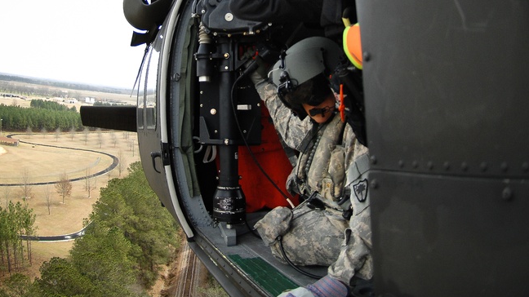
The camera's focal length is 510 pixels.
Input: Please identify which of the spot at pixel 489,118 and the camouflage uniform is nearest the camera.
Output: The spot at pixel 489,118
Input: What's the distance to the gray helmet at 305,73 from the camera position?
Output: 190 centimetres
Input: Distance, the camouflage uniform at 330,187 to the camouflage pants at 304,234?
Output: 21 centimetres
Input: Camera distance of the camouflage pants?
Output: 199 centimetres
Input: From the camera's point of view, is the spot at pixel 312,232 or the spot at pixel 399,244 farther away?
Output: The spot at pixel 312,232
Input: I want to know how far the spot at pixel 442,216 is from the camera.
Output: 99 centimetres
